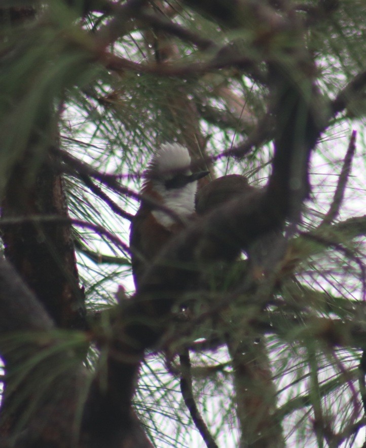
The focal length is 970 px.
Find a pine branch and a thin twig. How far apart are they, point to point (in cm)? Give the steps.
Pine branch: pixel (341, 182), depth ≈ 102.9 cm
Thin twig: pixel (112, 182), depth ≈ 106.0 cm
Difference in the image plane ≈ 24.6 cm
Depth difference = 106.0 − 102.9 = 3.1 cm
Total distance = √(difference in the image plane² + depth difference²) = √(24.6² + 3.1²) = 24.8 cm
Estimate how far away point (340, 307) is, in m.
1.135
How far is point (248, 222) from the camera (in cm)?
97.9
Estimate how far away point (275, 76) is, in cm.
93.6
